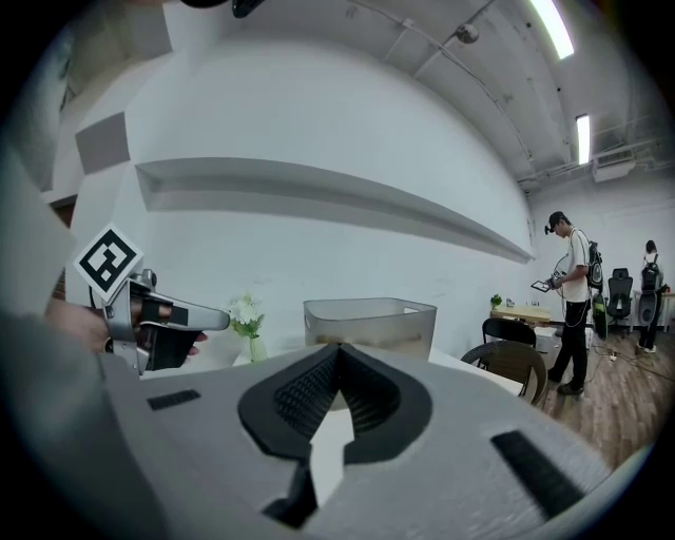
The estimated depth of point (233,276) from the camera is 570 mm.
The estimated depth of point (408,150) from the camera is 721 mm.
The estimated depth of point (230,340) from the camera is 542 mm.
